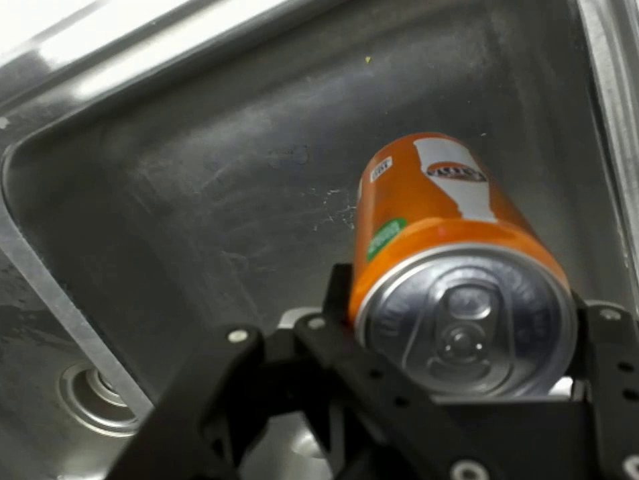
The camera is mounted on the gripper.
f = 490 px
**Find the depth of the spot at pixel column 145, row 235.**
431 millimeters

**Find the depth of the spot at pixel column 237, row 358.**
109 millimeters

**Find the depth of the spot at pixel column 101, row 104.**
293 millimeters

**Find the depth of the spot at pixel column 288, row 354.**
119 millimeters

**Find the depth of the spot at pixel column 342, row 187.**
406 millimeters

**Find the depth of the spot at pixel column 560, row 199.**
376 millimeters

